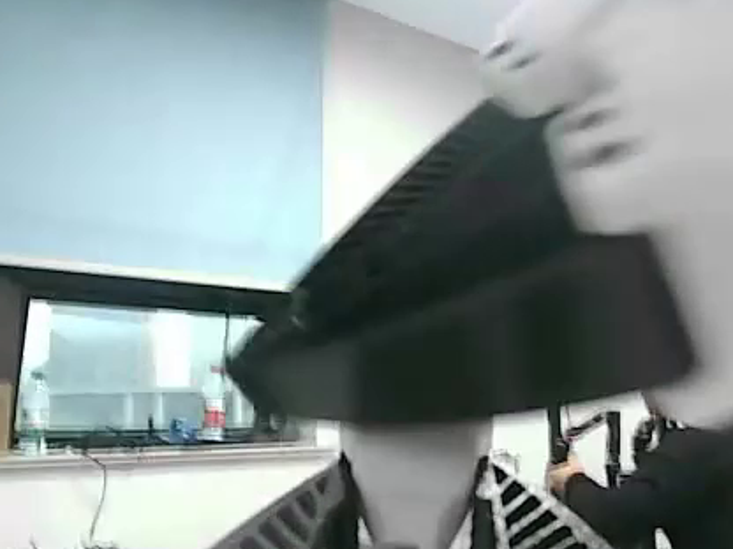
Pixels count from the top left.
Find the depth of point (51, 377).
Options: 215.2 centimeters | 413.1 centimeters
215.2 centimeters
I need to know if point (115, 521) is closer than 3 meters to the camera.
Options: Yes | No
Yes
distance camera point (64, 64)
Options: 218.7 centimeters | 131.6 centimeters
218.7 centimeters
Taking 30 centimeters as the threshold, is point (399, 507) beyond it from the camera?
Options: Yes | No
No
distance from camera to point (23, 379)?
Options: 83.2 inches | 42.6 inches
83.2 inches
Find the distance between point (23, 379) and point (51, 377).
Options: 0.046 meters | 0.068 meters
0.068 meters
